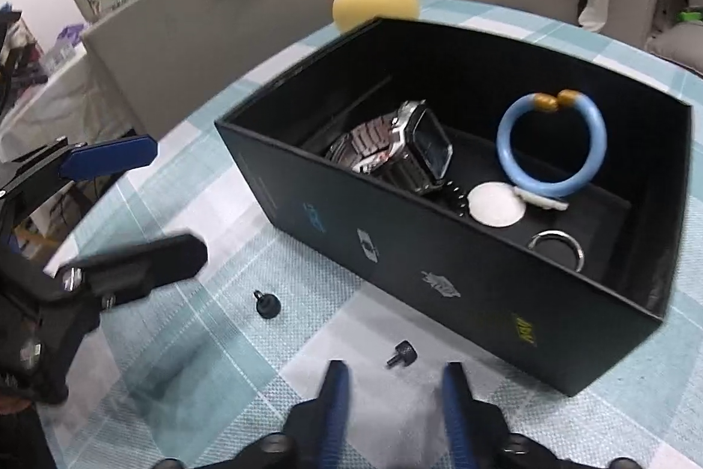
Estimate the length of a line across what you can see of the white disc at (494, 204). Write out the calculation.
True span ≈ 2.9 cm
Edges: (468, 204), (525, 204)
Apparent span = 525 - 468 = 57 px
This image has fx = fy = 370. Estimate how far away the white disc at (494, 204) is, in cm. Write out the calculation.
Depth = focal length · true span / apparent span = 370 · 2.9 / 57 = 18.8 cm
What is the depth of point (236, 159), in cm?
15.0
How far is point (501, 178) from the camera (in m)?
0.191
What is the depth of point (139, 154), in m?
0.162
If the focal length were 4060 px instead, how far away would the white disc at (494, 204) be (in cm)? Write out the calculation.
Depth = focal length · true span / apparent span = 4060 · 2.9 / 57 = 206.6 cm
